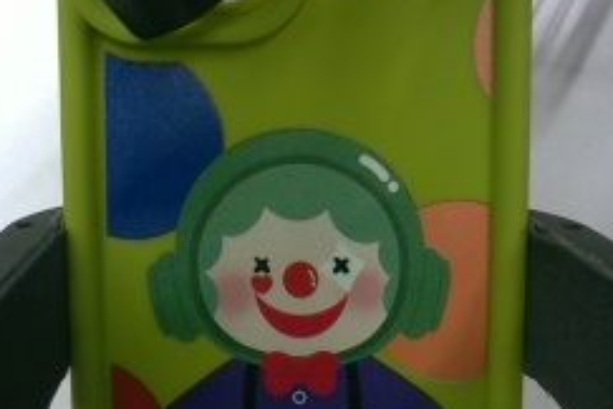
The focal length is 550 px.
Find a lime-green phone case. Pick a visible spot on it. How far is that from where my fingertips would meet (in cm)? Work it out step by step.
Where the fingertips would meet: at (291, 236), depth: about 11.4 cm
Lime-green phone case: at (293, 140), depth: about 8.1 cm
Ahead = object depth - fingertip depth = 8.1 - 11.4 = -3.3 cm
Right of the fingertips: about -0.2 cm
Down from the fingertips: about -1.6 cm
Straight-line distance = sqrt(ahead^2 + right^2 + down^2) = sqrt((-3.3)^2 + (-0.2)^2 + (-1.6)^2) = 3.7 cm
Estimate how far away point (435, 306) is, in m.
0.082
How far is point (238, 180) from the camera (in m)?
0.081
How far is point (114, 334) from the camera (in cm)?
8.3
